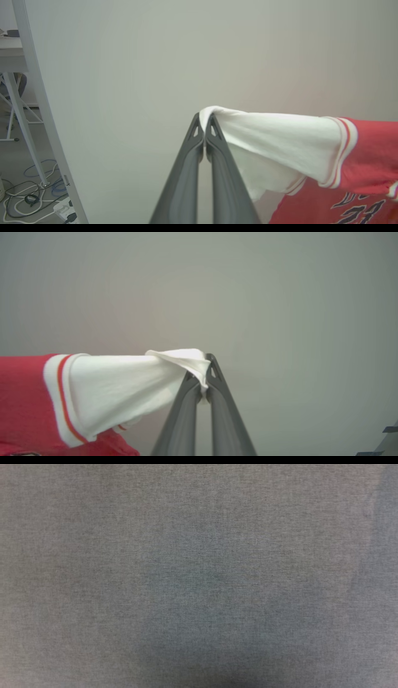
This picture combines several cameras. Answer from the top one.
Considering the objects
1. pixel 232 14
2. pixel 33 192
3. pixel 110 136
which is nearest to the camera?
pixel 232 14

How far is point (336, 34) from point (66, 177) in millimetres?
651

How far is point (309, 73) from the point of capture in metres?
0.28

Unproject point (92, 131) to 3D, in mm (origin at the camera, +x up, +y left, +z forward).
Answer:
(-51, 221, 315)

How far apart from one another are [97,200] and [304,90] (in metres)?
0.53

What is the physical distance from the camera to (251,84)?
286 mm

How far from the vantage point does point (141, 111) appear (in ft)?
0.99

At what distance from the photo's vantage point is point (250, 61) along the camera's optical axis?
27.6 cm

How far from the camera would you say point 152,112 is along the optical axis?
0.994 feet

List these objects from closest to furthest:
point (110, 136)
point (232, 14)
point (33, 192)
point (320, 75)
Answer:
point (232, 14) < point (320, 75) < point (110, 136) < point (33, 192)

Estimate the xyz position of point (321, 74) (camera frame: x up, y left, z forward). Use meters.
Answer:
(0.061, -0.233, 0.281)

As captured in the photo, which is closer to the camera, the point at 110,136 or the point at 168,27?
the point at 168,27

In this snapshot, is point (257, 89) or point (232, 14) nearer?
point (232, 14)

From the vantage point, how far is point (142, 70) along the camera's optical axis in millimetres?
282

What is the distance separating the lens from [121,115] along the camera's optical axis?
30.5cm

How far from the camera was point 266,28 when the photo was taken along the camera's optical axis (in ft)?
0.86

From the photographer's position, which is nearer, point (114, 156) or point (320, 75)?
point (320, 75)

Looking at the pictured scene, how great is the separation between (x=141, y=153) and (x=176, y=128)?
99 millimetres

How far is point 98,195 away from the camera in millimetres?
364

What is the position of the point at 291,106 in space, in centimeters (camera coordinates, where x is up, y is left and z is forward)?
(0.2, -18.3, 29.5)

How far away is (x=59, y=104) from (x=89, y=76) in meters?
0.09

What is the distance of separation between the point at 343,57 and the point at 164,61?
33.4 cm

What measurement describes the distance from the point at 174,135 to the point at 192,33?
199 mm
